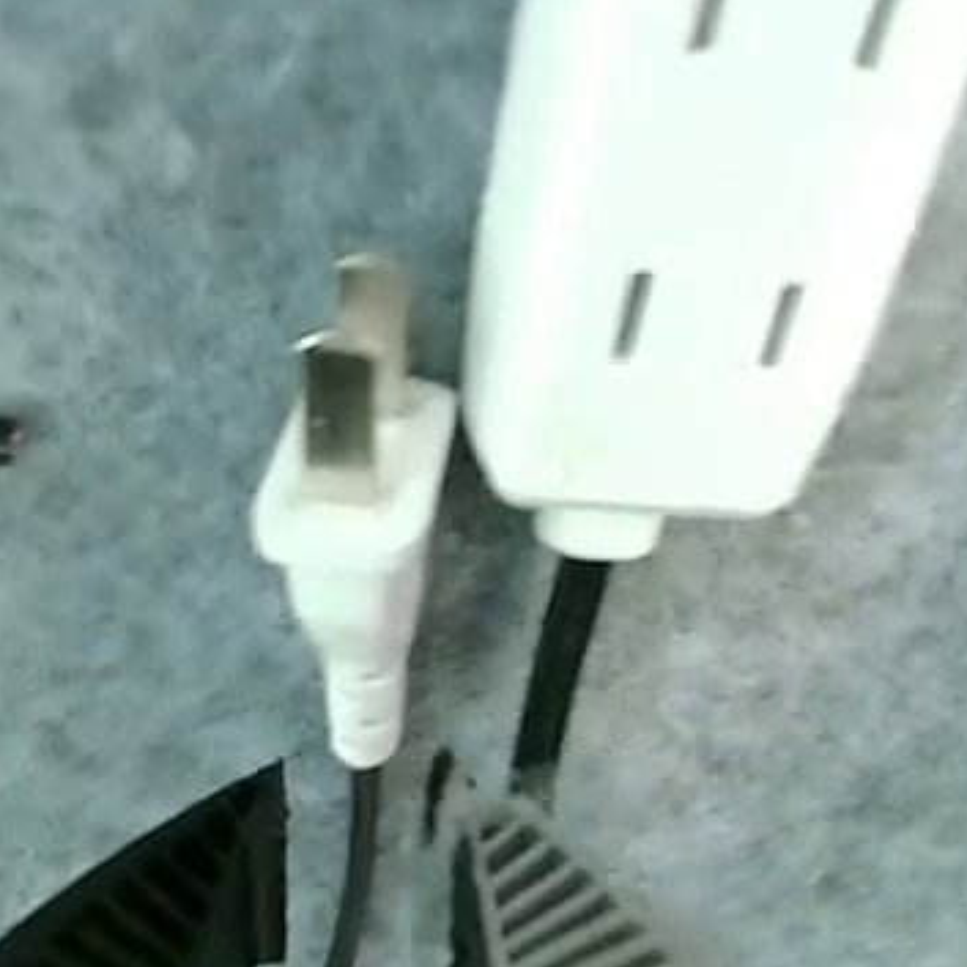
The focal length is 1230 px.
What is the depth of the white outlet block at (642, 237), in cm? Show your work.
Physical span ≈ 3.1 cm
Opposite edges: (482, 209), (894, 283)
Span in pixels = √((894 − 482)² + (283 − 209)²) = 419 px
Depth = focal length × physical span ÷ span in pixels = 1230 × 3.1 ÷ 419 = 9.1 cm
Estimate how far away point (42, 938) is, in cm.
9.9
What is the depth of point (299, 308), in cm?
10.9
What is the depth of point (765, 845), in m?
0.150
